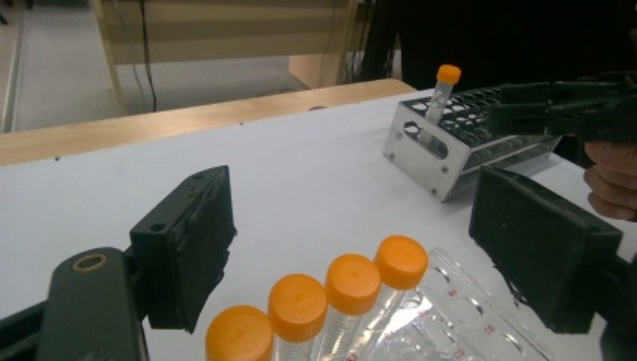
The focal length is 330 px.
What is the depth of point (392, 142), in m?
0.40
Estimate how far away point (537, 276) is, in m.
0.08
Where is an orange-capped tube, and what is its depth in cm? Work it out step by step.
Position in the image: (239, 334)
Endpoints: (208, 333), (272, 333)
Size in pixels = 272 - 208 = 64 px
Physical size ≈ 2.0 cm
Distance = focal length · physical size / size in pixels = 330 · 2.0 / 64 = 10.3 cm
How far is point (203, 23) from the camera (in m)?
1.39
